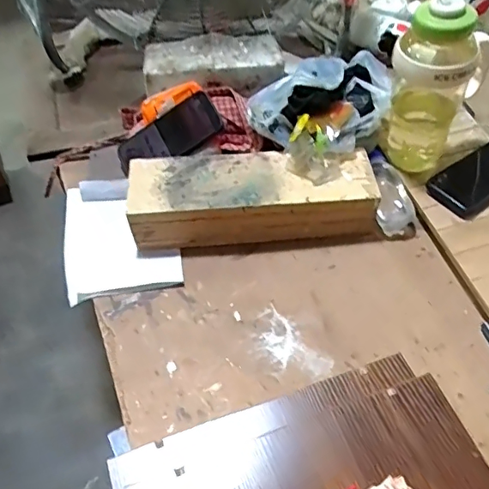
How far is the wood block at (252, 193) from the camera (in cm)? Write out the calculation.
Endpoints: (125, 205), (378, 187)
Actual size ≈ 36.5 cm
Size in the image = √((378 - 125)² + (205 - 187)²) = 254 px
Focal length ≈ 510 px
Depth = focal length · actual size / size in the image = 510 · 36.5 / 254 = 73.3 cm
